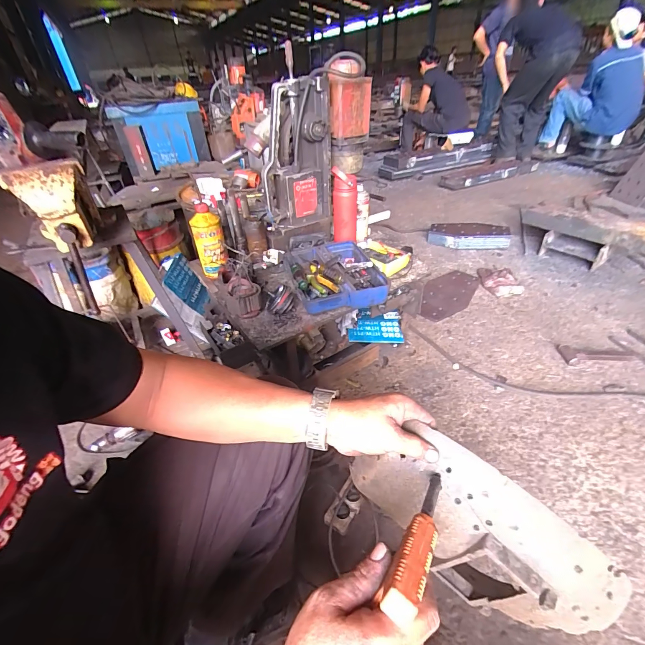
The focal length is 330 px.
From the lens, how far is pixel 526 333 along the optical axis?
1239mm

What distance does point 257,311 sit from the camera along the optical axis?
876mm

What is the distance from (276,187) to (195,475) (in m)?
0.920

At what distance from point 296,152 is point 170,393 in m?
0.946

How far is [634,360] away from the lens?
43.44 inches

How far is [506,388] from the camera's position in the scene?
1.036m

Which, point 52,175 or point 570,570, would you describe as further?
point 52,175

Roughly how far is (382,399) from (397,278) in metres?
0.685

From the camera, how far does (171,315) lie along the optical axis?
3.345ft

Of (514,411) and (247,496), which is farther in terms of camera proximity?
(514,411)

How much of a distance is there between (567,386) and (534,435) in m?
0.252

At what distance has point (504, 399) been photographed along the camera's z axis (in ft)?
3.286

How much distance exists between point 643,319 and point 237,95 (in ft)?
8.352

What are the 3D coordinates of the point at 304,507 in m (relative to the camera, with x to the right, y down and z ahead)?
(-0.041, 0.421, 0.749)

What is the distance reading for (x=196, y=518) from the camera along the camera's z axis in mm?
403

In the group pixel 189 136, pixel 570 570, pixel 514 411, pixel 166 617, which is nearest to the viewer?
pixel 570 570

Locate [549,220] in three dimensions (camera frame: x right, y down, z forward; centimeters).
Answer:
(115.7, -51.9, 167.2)

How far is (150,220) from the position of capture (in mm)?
1437

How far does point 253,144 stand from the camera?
39.93 inches

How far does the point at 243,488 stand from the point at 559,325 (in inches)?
52.83

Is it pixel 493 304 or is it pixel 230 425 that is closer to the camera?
pixel 230 425

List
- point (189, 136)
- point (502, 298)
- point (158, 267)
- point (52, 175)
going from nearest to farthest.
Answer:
point (52, 175), point (158, 267), point (502, 298), point (189, 136)

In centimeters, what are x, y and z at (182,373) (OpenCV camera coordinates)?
(-16.7, 6.1, 39.4)
